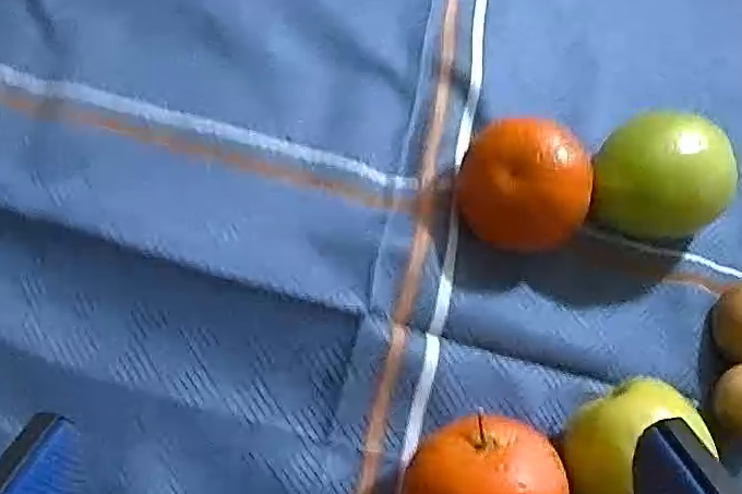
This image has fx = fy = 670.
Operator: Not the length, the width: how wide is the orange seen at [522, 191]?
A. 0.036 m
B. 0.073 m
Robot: A
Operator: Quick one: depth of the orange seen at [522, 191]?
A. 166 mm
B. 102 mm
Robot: A
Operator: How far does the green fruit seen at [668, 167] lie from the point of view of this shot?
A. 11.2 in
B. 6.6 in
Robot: B
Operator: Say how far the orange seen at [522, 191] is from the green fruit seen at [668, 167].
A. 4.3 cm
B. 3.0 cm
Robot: A
